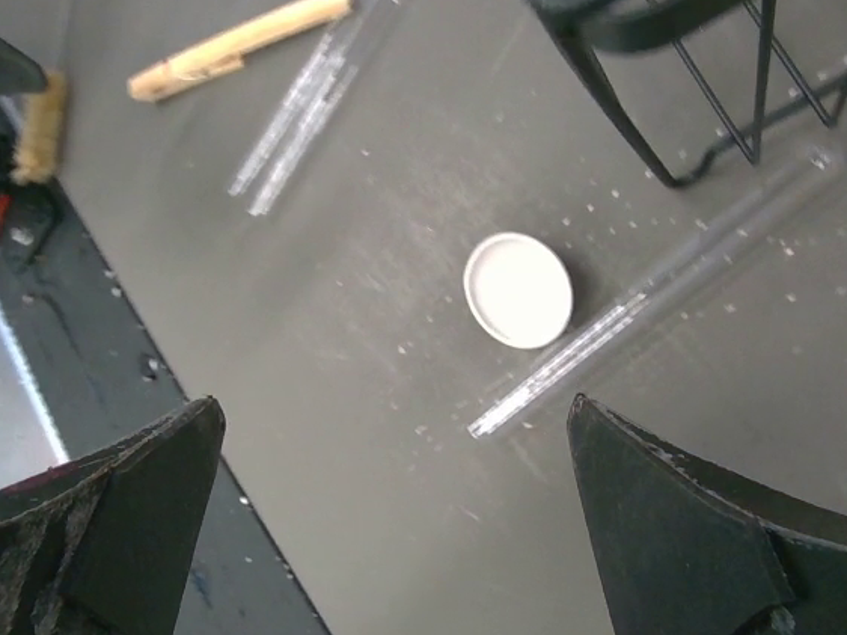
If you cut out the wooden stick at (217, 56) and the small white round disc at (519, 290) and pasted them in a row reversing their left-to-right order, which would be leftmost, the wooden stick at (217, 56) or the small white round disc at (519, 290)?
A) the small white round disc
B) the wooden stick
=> A
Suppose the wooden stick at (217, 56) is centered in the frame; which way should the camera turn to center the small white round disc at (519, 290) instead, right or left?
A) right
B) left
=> A
